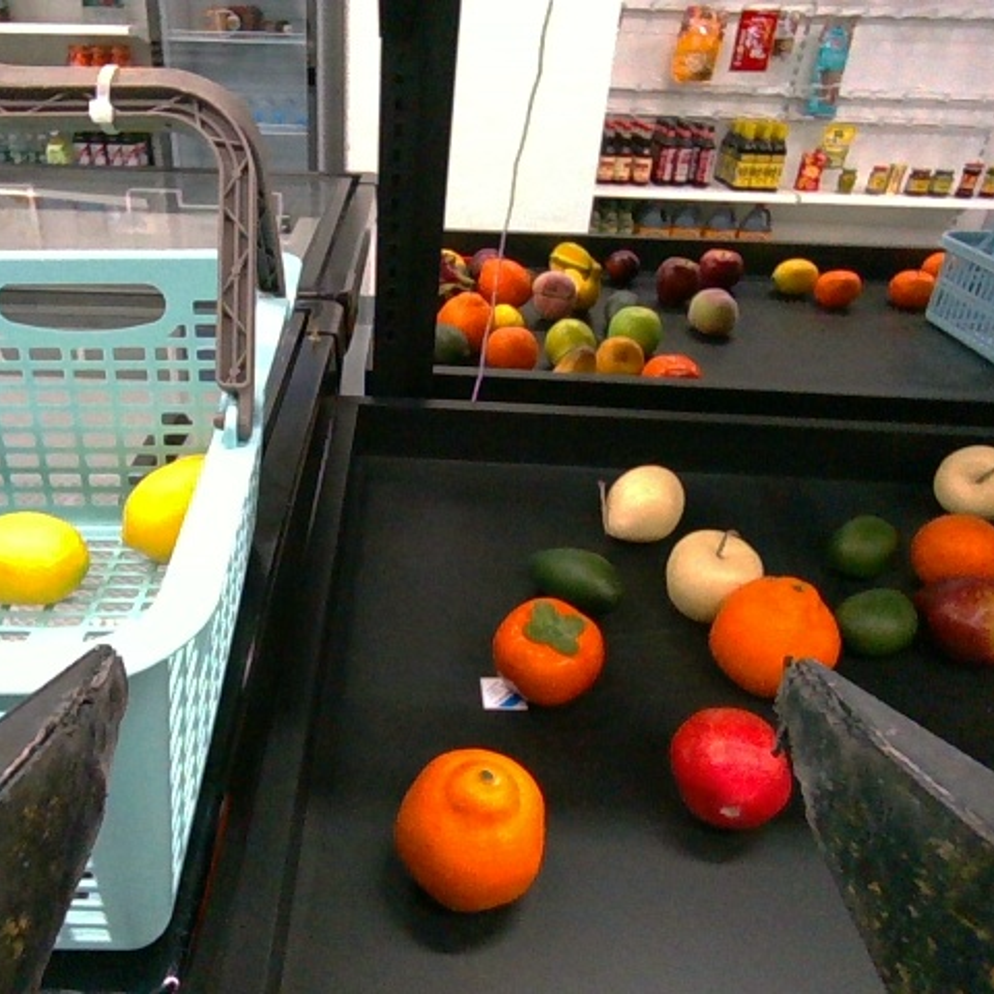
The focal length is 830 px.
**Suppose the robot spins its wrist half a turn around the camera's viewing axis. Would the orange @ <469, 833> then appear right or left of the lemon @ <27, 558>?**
Left.

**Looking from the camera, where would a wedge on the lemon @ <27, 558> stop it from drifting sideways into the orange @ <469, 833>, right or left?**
Right.

